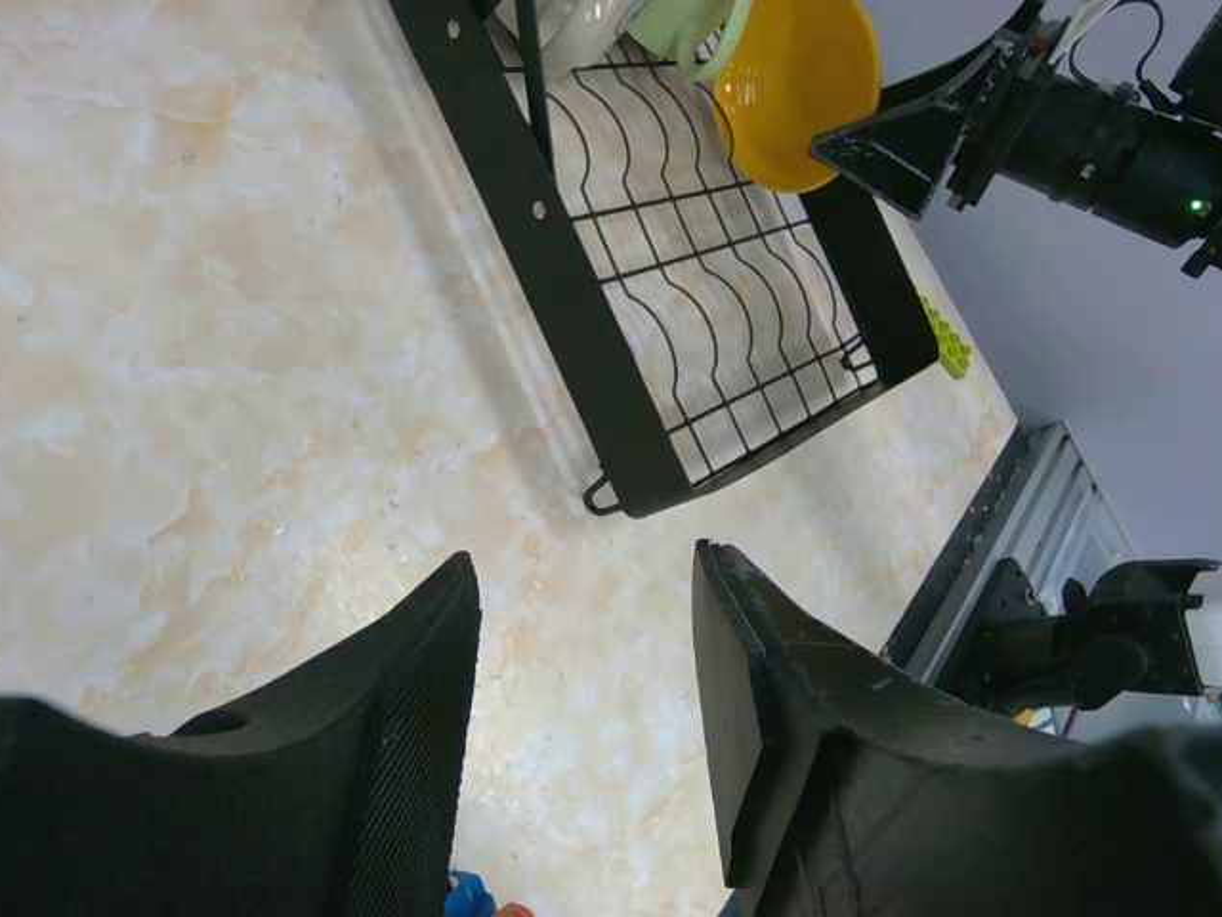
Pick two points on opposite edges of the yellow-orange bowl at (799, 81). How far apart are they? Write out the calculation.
True span: about 10.4 cm
Opposite edges: (715, 96), (879, 96)
Span in pixels = 879 - 715 = 164 px
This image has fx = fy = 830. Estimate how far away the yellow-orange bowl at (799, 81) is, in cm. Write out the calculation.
Depth = focal length * true span / span in pixels = 830 * 10.4 / 164 = 52.6 cm
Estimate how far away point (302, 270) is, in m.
0.371
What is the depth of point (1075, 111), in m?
0.419
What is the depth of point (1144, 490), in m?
0.793
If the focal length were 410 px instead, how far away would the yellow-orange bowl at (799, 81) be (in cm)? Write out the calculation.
Depth = focal length * true span / span in pixels = 410 * 10.4 / 164 = 26.0 cm
